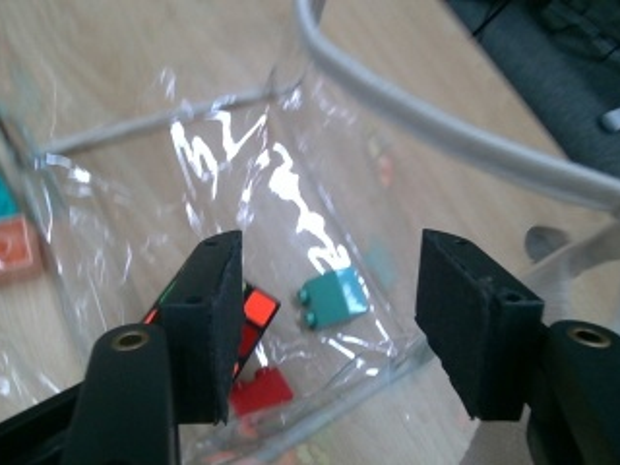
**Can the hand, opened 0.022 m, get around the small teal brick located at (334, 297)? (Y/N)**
N

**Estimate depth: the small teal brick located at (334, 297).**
Roughly 27.0 cm from the viewpoint.

